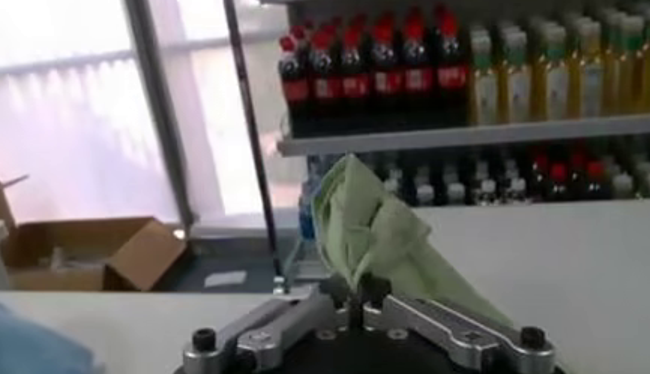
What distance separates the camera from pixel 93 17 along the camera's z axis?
1.852 meters

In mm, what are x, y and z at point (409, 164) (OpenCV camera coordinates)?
(224, -61, 1324)

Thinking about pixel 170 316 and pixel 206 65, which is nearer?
pixel 170 316

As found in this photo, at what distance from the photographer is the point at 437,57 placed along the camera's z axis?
3.523 feet

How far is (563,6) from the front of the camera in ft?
4.152

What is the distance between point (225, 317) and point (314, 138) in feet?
2.368

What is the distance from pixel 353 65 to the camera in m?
1.103

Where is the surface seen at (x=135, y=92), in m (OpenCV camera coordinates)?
(-0.754, -0.377, 1.950)

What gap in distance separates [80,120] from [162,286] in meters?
0.769

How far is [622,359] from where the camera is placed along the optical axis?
380mm

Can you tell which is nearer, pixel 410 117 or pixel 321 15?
pixel 410 117

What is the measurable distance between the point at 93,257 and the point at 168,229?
40.7 centimetres

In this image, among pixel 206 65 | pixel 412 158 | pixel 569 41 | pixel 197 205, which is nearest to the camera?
pixel 569 41

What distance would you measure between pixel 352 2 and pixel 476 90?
1.588 ft

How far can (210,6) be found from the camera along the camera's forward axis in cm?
174.8

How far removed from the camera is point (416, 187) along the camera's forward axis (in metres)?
1.232

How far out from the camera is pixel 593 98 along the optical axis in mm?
1036

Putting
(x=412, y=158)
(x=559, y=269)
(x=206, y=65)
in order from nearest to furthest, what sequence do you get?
1. (x=559, y=269)
2. (x=412, y=158)
3. (x=206, y=65)

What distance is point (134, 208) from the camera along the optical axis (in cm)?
216.9

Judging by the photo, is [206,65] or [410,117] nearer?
[410,117]

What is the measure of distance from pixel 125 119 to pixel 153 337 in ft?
5.598

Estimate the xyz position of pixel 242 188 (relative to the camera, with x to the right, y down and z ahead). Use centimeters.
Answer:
(-34.1, 0.5, 205.2)

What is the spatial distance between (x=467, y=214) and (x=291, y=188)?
128.6cm
